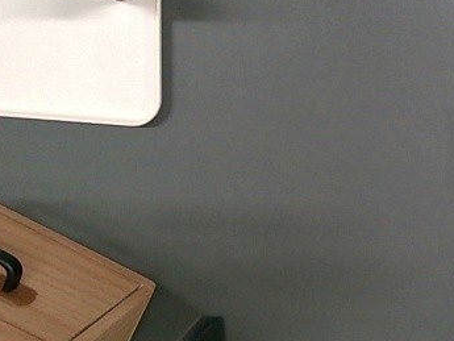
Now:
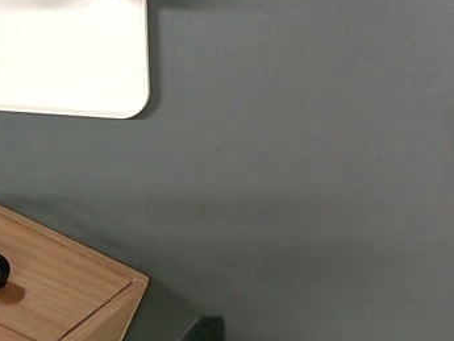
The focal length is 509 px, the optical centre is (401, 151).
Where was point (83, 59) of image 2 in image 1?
[98, 68]
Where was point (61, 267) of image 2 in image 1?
[70, 271]
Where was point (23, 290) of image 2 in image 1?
[34, 292]
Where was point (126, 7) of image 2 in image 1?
[141, 18]
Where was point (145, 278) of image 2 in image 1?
[152, 284]
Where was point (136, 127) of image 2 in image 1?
[147, 134]
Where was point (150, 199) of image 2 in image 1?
[159, 205]
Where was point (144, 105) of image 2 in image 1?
[155, 113]
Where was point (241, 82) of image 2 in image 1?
[251, 91]
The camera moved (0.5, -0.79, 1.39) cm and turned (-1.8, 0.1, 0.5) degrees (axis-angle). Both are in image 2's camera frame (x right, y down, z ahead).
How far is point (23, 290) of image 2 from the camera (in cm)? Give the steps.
In image 1: (34, 292)
Lens distortion: too large to triangulate
Depth by eye ≈ 51.7 cm
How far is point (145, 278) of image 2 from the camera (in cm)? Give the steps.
In image 1: (152, 284)
Lens distortion: small
With the camera's turn undone = (152, 284) rotated by (1.8, -0.1, -0.5) degrees = (154, 269)
Disparity in x = 154 - 145 = 9 px, too small to triangulate
Depth by eye ≈ 63.0 cm
